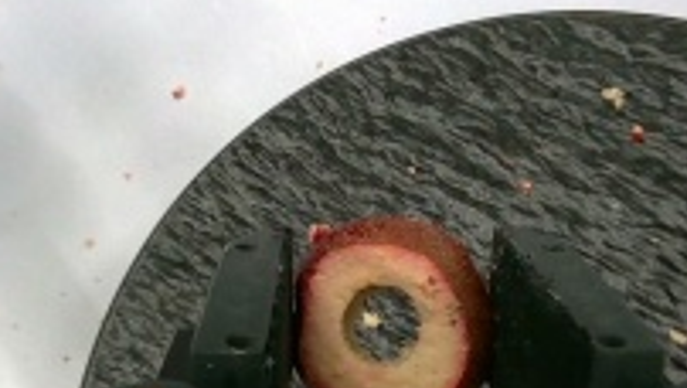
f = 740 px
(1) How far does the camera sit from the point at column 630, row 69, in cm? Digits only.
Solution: 17.5
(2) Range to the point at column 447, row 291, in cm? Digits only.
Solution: 8.2
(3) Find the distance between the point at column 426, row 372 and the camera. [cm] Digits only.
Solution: 8.3
